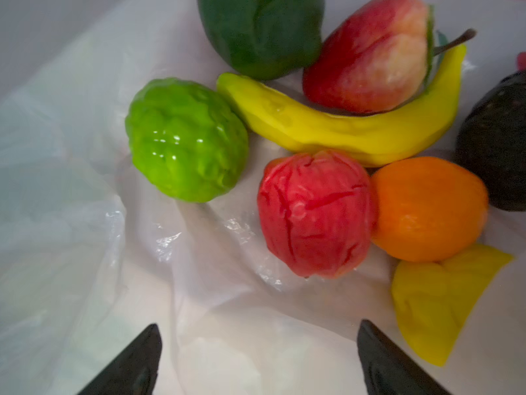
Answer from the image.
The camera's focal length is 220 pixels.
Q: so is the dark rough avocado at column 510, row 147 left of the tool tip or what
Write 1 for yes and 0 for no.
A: 0
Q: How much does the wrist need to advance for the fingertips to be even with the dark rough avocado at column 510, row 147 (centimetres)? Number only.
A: 5.3
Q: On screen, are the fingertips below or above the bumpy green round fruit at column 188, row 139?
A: below
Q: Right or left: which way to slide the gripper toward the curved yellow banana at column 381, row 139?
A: right
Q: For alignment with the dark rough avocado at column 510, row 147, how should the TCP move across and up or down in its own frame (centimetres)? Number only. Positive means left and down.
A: [-13.3, -6.1]
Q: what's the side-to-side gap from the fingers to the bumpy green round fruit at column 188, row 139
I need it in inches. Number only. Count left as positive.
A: 1.4
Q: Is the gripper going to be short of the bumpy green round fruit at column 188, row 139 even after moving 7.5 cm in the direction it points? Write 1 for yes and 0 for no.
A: 0
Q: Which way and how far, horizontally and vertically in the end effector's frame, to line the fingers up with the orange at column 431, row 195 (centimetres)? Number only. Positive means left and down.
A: [-9.4, -3.9]
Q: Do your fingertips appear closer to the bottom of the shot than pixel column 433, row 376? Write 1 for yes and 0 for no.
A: 0
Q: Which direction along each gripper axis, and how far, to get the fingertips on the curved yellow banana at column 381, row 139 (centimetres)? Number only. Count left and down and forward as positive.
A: [-7.9, -6.0, 7.9]
